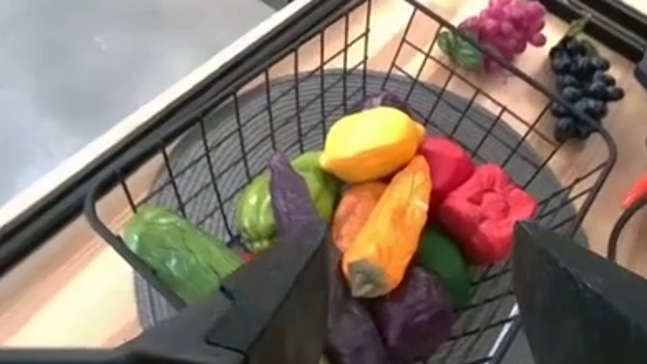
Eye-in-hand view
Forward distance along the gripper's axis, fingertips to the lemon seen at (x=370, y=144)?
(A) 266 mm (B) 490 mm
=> A
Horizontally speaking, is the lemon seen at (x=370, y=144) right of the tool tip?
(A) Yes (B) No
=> B
